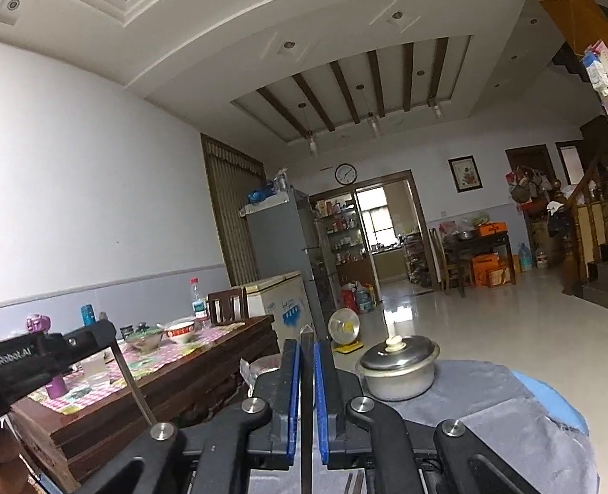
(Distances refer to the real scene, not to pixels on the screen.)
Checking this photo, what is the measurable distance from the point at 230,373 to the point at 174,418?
28.0 cm

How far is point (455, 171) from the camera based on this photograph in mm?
4318

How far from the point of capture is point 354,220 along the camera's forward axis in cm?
496.2

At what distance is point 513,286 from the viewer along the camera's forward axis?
316.4 centimetres

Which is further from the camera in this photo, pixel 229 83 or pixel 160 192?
pixel 229 83

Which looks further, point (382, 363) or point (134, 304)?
point (134, 304)

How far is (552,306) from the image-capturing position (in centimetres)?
204.6

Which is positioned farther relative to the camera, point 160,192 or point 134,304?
point 160,192

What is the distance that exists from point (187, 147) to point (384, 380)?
2.760 meters

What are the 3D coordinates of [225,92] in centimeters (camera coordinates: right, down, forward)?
(-73.9, -149.0, 247.4)

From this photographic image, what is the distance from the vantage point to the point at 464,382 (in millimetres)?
588

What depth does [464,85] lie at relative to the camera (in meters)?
3.110

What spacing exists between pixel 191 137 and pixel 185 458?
10.320 feet

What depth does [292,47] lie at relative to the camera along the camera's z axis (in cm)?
203.3

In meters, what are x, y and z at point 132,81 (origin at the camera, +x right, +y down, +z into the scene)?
(-1.360, -1.368, 1.798)

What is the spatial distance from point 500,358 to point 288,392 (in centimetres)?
218.0

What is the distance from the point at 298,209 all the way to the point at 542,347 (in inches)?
106.52

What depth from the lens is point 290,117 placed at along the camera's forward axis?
3.490m

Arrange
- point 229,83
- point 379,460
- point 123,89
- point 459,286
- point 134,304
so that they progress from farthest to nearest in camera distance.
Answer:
1. point 459,286
2. point 229,83
3. point 123,89
4. point 134,304
5. point 379,460

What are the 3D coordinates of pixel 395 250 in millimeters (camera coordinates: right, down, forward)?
(1633, 42, 5084)

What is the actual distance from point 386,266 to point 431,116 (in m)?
2.758

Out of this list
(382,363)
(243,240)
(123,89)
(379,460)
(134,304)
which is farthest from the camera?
(243,240)

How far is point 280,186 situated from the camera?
3339 millimetres
